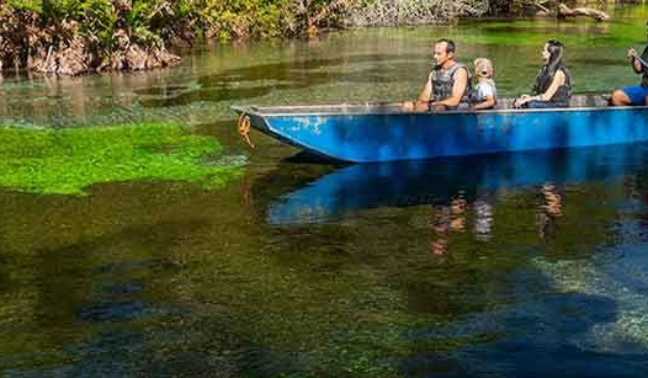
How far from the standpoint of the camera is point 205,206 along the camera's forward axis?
1108 cm

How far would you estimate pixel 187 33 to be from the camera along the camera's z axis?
1117 inches

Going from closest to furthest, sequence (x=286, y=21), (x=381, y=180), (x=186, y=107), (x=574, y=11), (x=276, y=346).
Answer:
(x=276, y=346), (x=381, y=180), (x=186, y=107), (x=286, y=21), (x=574, y=11)

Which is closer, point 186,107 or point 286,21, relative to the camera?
point 186,107

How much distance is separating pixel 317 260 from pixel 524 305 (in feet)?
6.77

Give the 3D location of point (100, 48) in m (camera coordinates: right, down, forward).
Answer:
(-5.29, -3.32, 23.50)

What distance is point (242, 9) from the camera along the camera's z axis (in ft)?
97.8

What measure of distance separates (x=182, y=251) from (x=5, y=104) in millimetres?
10714

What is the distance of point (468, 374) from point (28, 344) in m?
3.07

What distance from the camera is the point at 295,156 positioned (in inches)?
540

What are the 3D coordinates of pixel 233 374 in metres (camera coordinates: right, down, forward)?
(-0.59, 1.21, 6.53)

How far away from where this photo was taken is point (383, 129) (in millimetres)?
12595

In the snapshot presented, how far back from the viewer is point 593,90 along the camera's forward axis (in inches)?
777

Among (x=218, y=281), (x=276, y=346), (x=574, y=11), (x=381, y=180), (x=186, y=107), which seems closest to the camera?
(x=276, y=346)

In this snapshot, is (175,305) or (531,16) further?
(531,16)

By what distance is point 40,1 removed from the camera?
72.8ft

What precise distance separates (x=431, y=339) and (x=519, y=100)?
23.3 feet

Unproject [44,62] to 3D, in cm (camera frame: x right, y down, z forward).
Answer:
(-655, -298, 2329)

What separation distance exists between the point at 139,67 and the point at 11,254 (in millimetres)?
15266

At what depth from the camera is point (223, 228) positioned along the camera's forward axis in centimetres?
1020

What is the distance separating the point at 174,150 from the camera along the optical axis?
14.2 meters

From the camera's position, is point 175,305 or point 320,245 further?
point 320,245

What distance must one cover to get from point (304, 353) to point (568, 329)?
6.45ft
